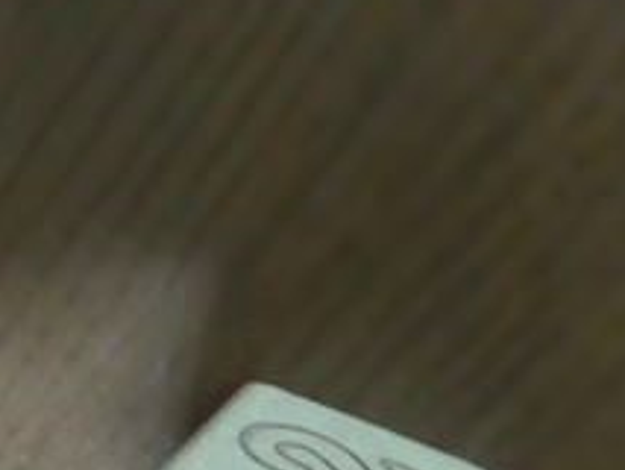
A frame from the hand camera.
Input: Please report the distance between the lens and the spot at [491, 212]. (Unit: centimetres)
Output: Close to 10.0 centimetres.
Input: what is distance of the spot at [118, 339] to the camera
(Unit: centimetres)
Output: Its depth is about 11.3 centimetres.
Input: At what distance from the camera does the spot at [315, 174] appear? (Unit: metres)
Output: The camera is 0.104 metres from the spot at [315, 174].
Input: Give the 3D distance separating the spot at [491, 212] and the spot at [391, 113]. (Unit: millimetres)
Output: Around 14 millimetres, point to point.
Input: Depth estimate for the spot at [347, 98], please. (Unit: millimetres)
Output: That's 102 millimetres.
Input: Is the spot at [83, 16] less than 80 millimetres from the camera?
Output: No.
